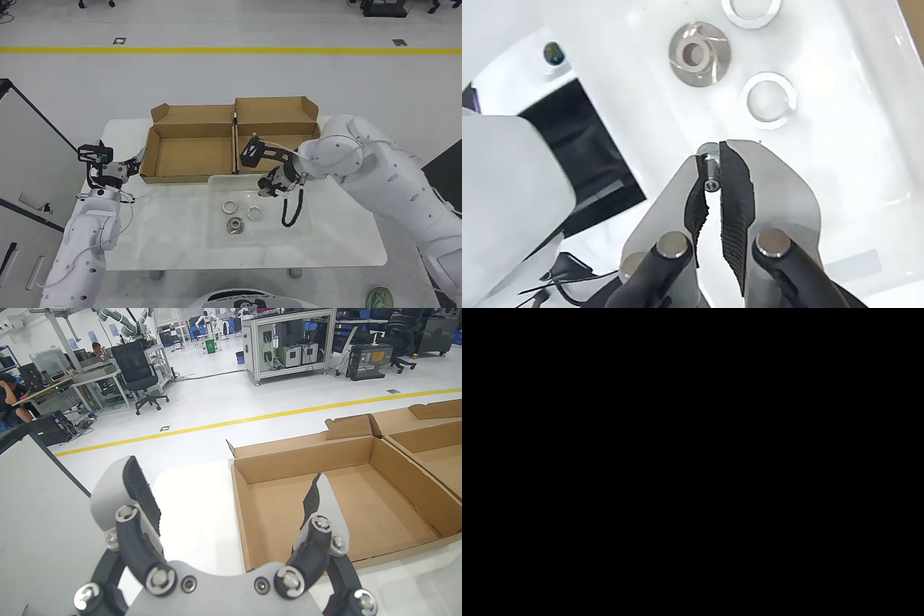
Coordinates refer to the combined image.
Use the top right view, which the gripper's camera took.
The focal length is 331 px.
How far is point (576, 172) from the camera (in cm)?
77.4
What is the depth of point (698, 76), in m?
0.29
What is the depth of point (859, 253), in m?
0.33
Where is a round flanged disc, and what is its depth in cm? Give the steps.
Pixel: (700, 56)
Edge pixels: (699, 21), (699, 87)
Size in the image = 87 − 21 = 66 px
Actual size ≈ 5.5 cm
Distance = focal length × actual size / size in the image = 331 × 5.5 / 66 = 27.6 cm
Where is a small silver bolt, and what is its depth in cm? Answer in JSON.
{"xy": [708, 170], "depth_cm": 12.7}
